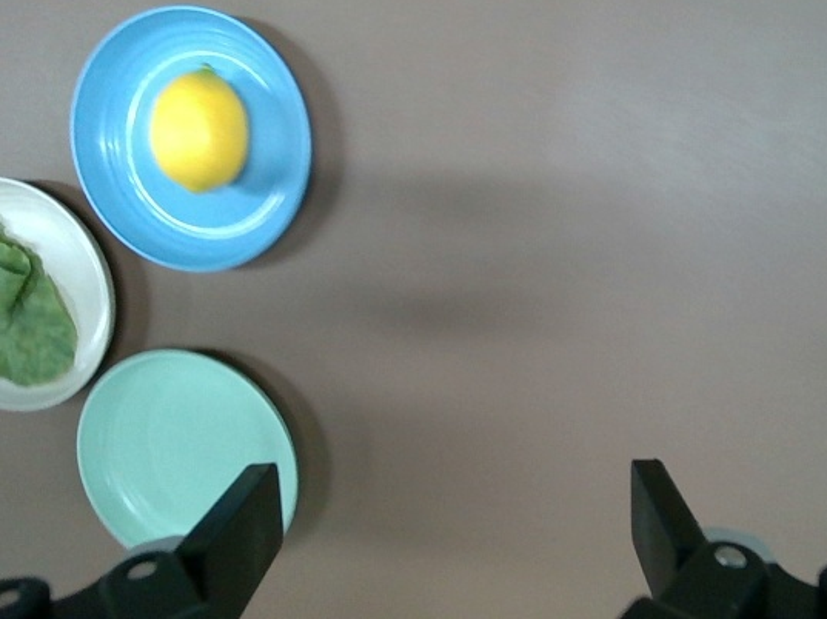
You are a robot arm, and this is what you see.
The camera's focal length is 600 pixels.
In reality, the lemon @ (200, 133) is three inches wide.
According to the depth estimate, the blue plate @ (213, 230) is nineteen inches from the camera.
